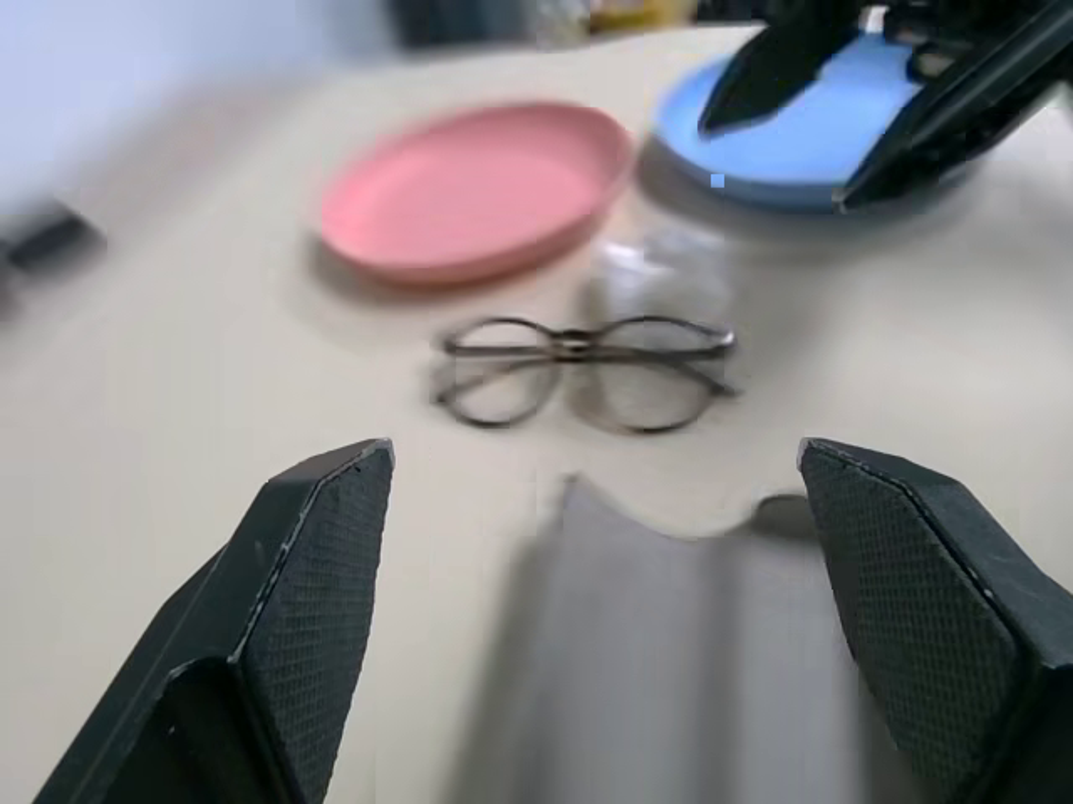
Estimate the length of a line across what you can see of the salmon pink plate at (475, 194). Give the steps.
Physical span ≈ 18.9 cm
Edges: (322, 237), (631, 152)
Apparent span = sqrt((631 - 322)^2 + (237 - 152)^2) = 320 px
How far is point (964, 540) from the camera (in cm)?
6.8
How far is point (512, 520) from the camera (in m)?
0.24
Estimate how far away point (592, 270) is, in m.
0.35
